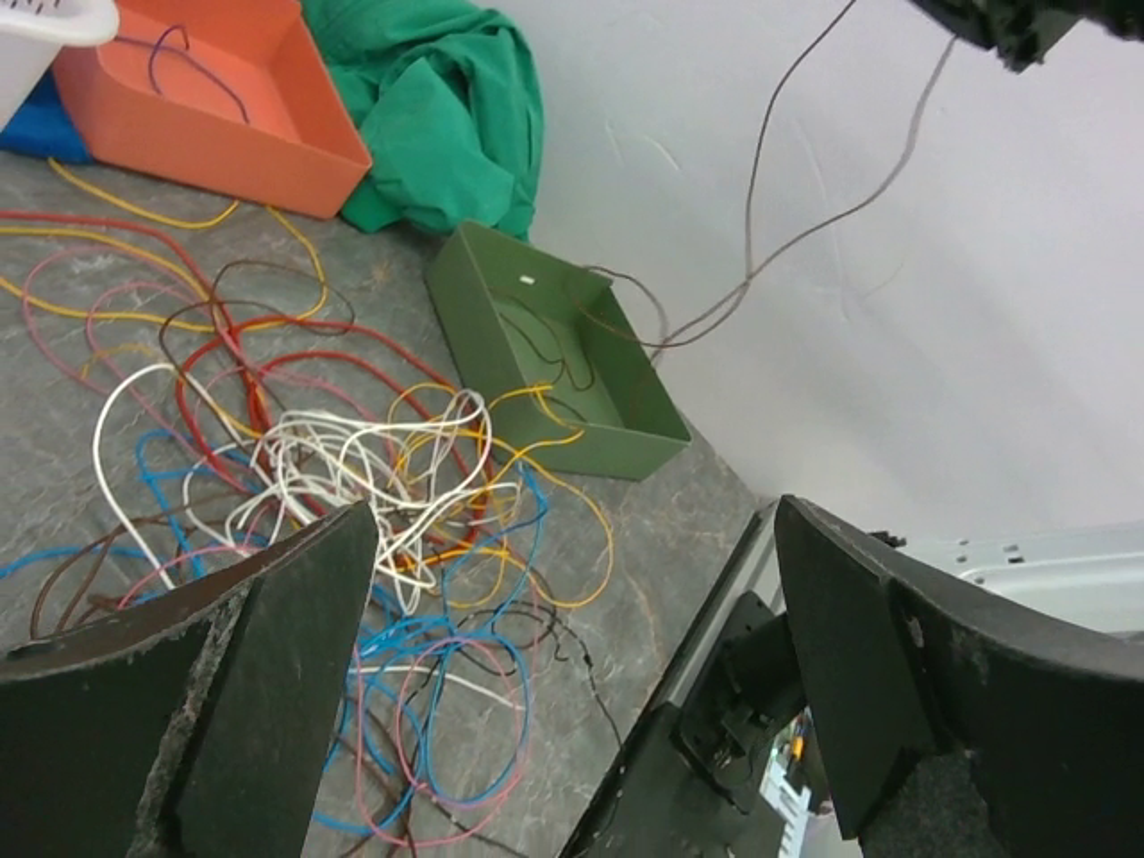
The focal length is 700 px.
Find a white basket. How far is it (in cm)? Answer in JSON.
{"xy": [93, 27], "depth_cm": 30.6}
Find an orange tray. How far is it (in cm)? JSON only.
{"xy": [295, 156], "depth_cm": 48.2}
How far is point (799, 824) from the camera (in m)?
0.469
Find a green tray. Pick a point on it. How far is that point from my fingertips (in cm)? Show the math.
Where the fingertips would meet: at (574, 519), depth ≈ 14.9 cm
Green tray: at (513, 304), depth ≈ 65.4 cm
Forward = object depth - fingertip depth = 65.4 - 14.9 = 50.5 cm
Right of the fingertips ≈ -6.2 cm
Down from the fingertips ≈ -13.7 cm
Distance = √(forward² + right² + down²) = √(50.5² + (-6.2)² + (-13.7)²) = 52.7 cm
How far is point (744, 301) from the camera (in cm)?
74.6
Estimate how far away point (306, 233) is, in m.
0.525
